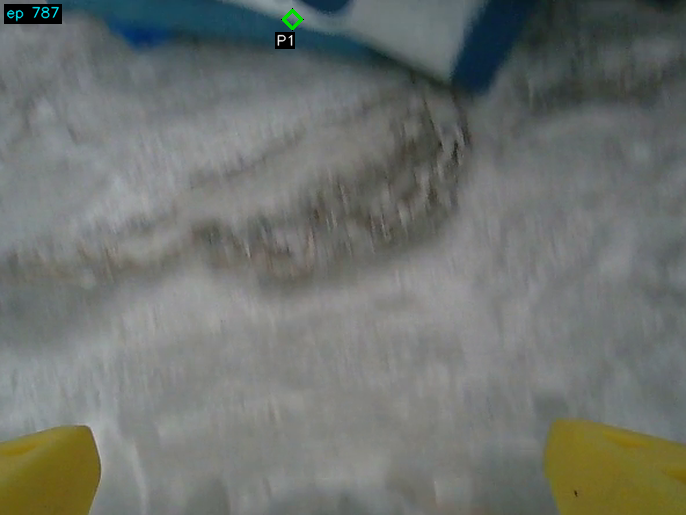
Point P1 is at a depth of 182 millimetres.
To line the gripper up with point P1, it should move 10 millimetres to the left and 88 millimetres up.
